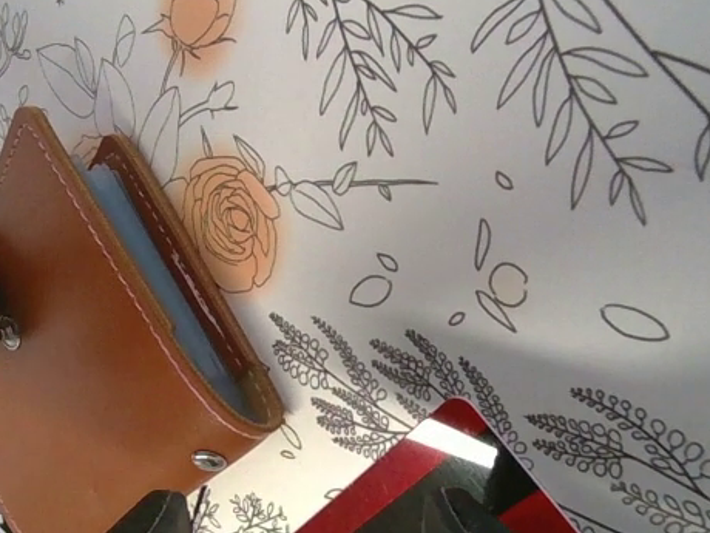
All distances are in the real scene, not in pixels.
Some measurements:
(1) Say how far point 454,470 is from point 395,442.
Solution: about 11mm
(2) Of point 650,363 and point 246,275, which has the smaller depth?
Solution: point 650,363
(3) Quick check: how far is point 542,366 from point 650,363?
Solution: about 14mm
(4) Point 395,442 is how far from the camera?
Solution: about 109mm
